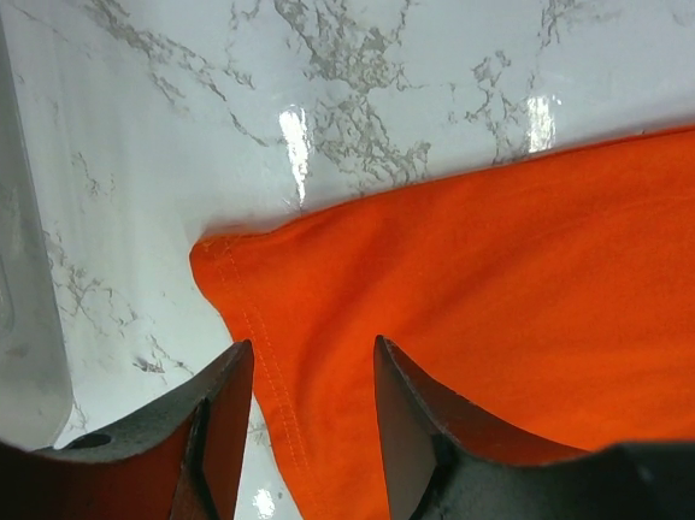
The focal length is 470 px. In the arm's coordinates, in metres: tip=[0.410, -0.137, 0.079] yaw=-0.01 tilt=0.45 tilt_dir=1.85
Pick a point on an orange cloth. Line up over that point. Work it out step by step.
Orange cloth: pixel (532, 282)
Going straight down, the gripper lands at: (331, 275)
Gap right in the picture ≈ 0.083 m
Gap up in the picture ≈ 0.000 m
Picture right, in the arm's axes = (cos(yaw), sin(yaw)) = (cos(-0.01), sin(-0.01)) = (1.000, -0.010)
Picture up, in the arm's axes = (-sin(yaw), cos(yaw)) = (0.010, 1.000)
Move = gap right × picture right + gap up × picture up = 0.083 × (1.000, -0.010) + 0.000 × (0.010, 1.000) = (0.083, -0.001) m
Target = tip + move = (0.410, -0.137) + (0.083, -0.001) = (0.493, -0.138) m
Distance to move = √(0.083² + (-0.001)²) = 0.083 m
Lined up to begin with (within 0.02 m)? 0.083 ≥ 0.02, so no
